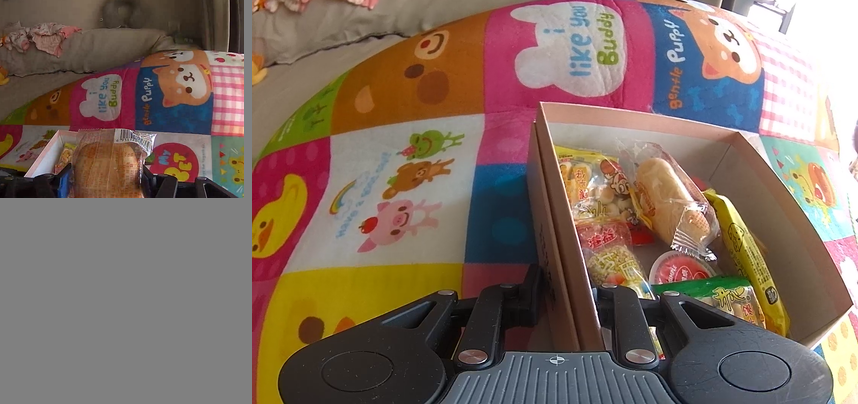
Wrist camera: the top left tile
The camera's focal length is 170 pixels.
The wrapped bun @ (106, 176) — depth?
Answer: Roughly 4.2 inches
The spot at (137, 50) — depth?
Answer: Roughly 39.9 inches
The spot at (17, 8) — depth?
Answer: Roughly 51.9 inches
